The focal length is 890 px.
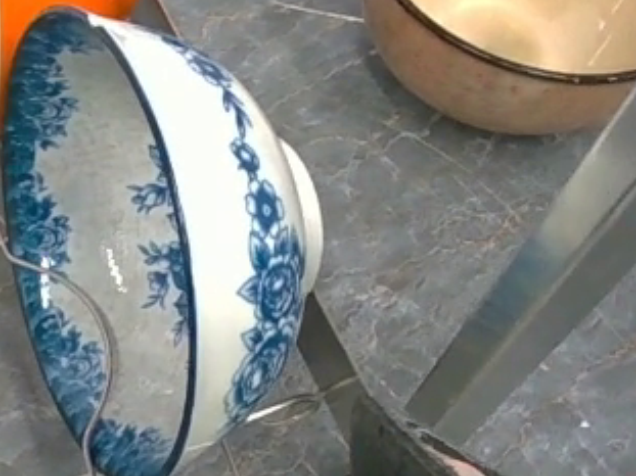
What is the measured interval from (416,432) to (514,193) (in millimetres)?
255

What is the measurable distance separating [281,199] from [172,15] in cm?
22.5

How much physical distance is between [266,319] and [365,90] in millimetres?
214

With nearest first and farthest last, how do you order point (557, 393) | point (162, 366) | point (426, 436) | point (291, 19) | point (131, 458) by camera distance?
point (426, 436), point (131, 458), point (162, 366), point (557, 393), point (291, 19)

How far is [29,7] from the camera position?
0.753 ft

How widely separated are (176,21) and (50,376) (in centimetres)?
19.1

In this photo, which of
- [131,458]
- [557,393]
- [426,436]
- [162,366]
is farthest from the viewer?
[557,393]

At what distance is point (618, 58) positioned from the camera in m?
0.362

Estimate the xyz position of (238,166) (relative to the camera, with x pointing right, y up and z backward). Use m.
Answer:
(-0.017, 0.014, -0.180)

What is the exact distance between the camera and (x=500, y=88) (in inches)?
12.56

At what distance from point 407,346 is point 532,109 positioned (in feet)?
0.301

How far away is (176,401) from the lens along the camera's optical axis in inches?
9.30

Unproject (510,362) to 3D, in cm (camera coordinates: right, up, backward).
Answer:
(3.6, -2.4, -17.9)

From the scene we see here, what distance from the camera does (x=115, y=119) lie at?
248 mm

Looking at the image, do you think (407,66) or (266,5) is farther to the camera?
(266,5)

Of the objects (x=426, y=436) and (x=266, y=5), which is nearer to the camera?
(x=426, y=436)

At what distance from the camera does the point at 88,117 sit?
24.6 centimetres

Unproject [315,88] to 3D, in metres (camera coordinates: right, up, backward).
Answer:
(-0.003, 0.061, -0.378)

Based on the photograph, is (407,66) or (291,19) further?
(291,19)

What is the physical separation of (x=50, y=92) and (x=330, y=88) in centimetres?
16.3

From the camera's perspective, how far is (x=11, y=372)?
11.36 inches

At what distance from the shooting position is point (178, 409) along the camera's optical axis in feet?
0.765

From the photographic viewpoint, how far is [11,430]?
278 mm
